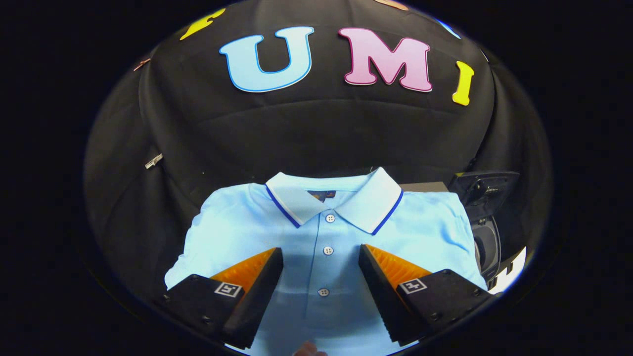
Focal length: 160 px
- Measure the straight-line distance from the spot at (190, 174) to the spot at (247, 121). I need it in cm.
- 39.9 cm
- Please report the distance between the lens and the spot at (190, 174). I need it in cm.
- 53.7 cm
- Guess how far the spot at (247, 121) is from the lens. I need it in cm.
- 46.8 cm
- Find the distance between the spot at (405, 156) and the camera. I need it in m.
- 0.653 m
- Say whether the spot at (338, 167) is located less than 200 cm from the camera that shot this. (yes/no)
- yes
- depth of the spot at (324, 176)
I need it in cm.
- 69.9 cm
